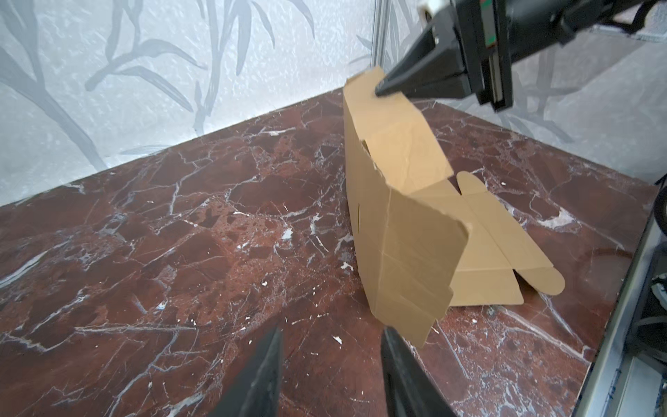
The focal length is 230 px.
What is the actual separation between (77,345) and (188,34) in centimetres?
52.4

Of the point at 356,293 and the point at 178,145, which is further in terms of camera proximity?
the point at 178,145

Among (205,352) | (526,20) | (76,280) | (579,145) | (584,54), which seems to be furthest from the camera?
(579,145)

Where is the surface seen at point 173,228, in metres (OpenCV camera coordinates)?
(-0.250, 0.030, 0.368)

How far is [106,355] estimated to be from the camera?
0.826 feet

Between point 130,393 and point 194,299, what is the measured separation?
9.3 centimetres

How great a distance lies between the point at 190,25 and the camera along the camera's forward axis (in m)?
0.475

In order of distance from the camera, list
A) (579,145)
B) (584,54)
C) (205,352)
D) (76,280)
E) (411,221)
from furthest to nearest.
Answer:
(579,145)
(584,54)
(76,280)
(205,352)
(411,221)

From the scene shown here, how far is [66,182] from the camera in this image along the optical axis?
45.7 cm

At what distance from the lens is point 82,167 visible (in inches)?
18.71

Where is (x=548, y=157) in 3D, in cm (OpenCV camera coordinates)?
(43.8, -9.4, 47.4)

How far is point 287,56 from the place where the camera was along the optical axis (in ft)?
2.054

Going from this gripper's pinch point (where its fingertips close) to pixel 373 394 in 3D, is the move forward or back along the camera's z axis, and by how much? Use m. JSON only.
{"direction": "forward", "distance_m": 0.131}

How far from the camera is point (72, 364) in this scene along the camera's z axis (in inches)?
9.69

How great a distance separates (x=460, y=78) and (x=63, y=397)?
453 mm

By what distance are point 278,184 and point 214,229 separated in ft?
0.426

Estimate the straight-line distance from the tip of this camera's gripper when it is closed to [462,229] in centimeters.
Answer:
8.0

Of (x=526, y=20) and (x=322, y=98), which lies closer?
(x=526, y=20)

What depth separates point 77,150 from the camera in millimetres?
461

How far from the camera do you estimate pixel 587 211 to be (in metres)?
0.377

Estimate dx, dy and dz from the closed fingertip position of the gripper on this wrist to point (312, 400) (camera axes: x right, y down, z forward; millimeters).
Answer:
(-19, 121, 129)

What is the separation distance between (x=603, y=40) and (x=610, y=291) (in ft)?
1.431

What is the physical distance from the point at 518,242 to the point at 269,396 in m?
0.378

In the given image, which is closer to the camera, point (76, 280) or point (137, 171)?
point (76, 280)

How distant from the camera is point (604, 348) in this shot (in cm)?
24.8

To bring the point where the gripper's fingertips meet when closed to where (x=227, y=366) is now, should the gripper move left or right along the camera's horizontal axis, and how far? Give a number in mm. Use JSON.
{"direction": "left", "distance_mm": 109}

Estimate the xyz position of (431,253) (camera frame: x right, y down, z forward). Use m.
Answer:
(0.059, 0.026, 0.140)
